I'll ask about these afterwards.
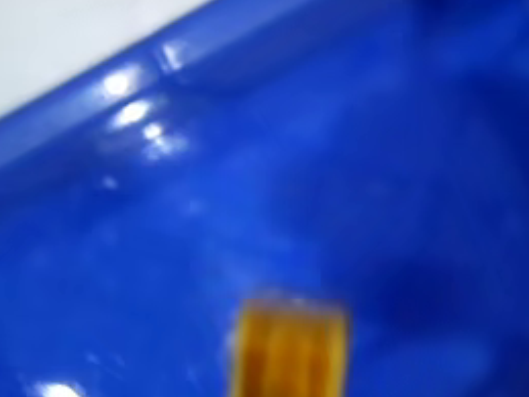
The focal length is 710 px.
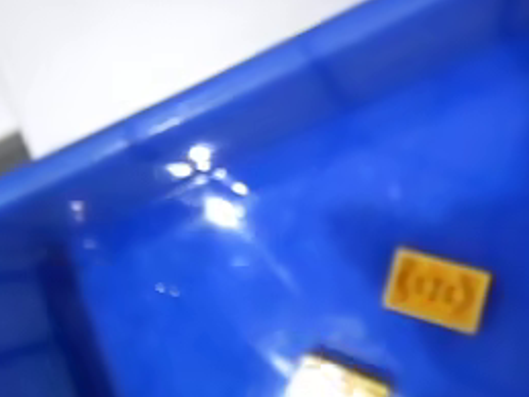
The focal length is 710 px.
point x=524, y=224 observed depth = 20.3 cm.
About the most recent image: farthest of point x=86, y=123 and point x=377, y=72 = Point x=86, y=123.
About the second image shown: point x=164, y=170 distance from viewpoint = 20.8 cm.
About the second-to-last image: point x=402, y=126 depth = 16.7 cm.
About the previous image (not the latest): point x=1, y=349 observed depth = 19.8 cm.
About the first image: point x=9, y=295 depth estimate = 19.4 cm.
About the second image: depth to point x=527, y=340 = 20.3 cm.
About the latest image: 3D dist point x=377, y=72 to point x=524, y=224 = 6.3 cm.
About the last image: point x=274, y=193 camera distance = 22.5 cm.
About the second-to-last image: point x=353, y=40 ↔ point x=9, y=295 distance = 11.2 cm.
